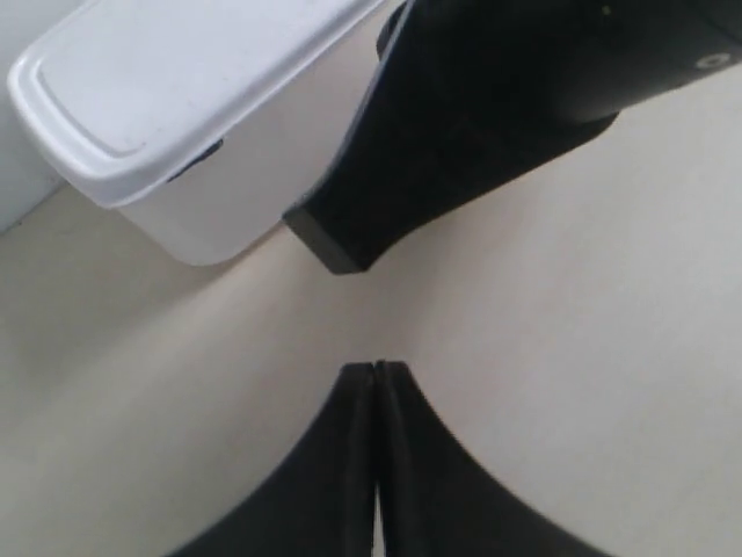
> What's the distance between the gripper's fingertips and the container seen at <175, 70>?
147 millimeters, roughly.
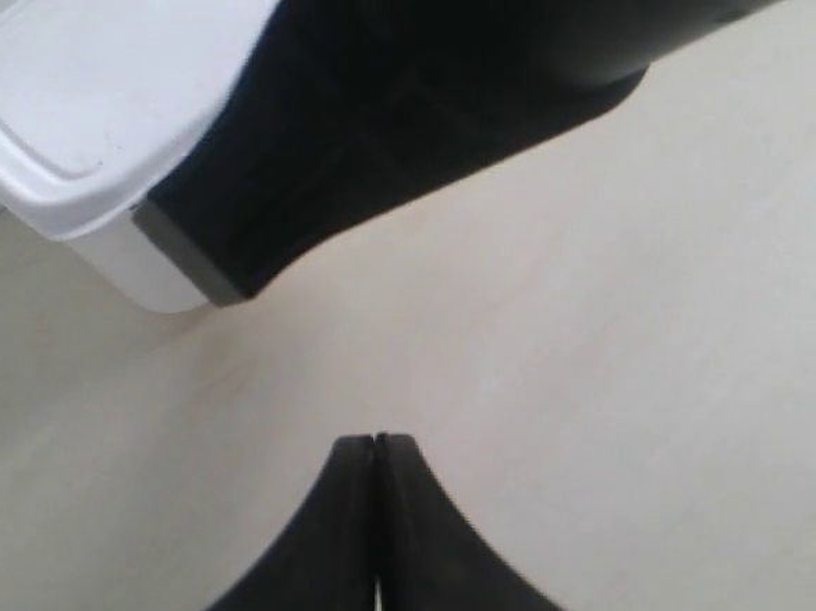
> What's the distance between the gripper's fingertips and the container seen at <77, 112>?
149 millimeters, roughly.
